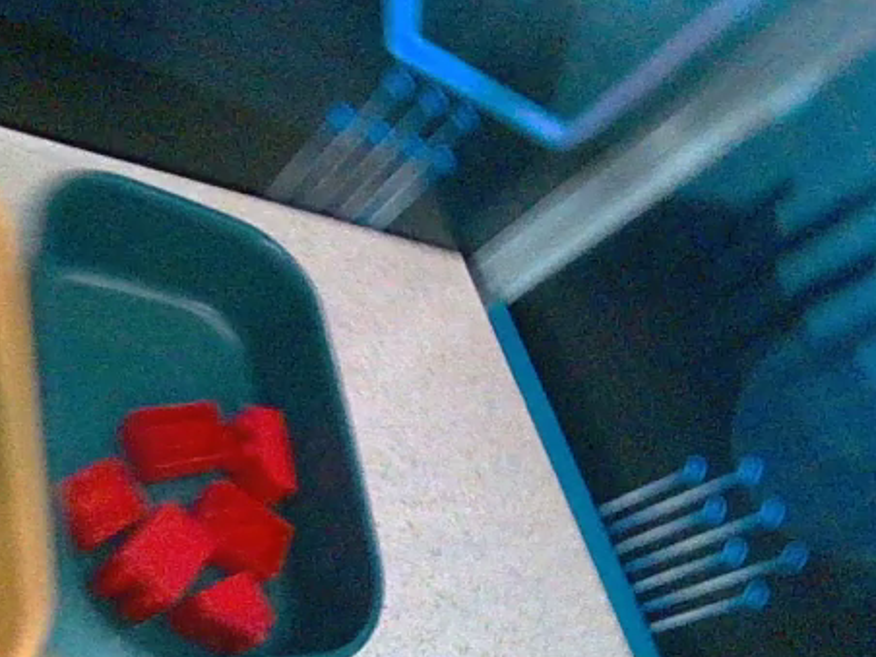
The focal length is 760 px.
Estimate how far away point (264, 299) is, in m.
0.45
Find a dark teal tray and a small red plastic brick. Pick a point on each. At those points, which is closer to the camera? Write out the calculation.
Dark teal tray: pixel (167, 301), depth ≈ 43.9 cm
Small red plastic brick: pixel (227, 617), depth ≈ 33.6 cm
Comparison: 33.6 < 43.9
Closer to the camera: small red plastic brick
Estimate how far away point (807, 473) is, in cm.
57.4
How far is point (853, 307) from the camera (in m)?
0.55
